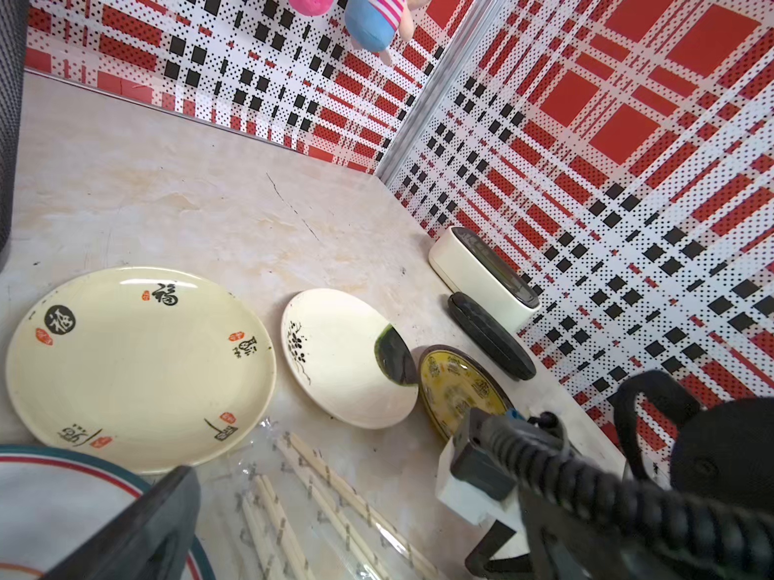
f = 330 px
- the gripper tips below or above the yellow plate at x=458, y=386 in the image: below
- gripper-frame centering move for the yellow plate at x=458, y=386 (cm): right 12.2; down 18.4
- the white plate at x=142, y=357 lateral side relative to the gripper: left
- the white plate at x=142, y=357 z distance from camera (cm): 22.5
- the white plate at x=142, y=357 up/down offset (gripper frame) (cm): down 5.0
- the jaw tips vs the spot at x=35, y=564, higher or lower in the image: higher
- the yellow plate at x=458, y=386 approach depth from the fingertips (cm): 24.6
